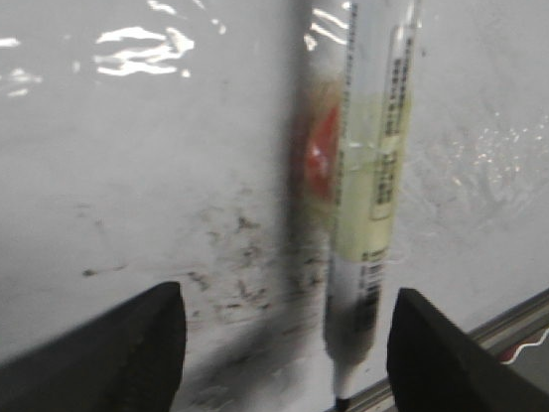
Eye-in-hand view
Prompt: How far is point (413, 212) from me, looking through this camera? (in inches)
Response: about 6.6 in

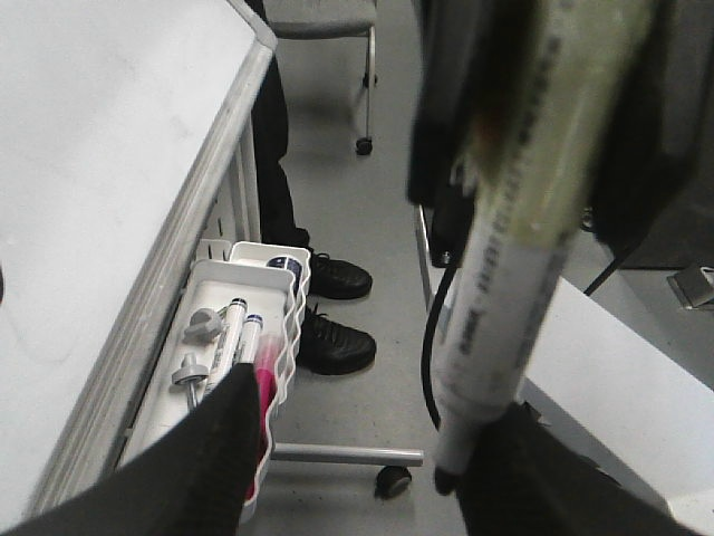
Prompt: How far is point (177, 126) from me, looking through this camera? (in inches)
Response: about 12.6 in

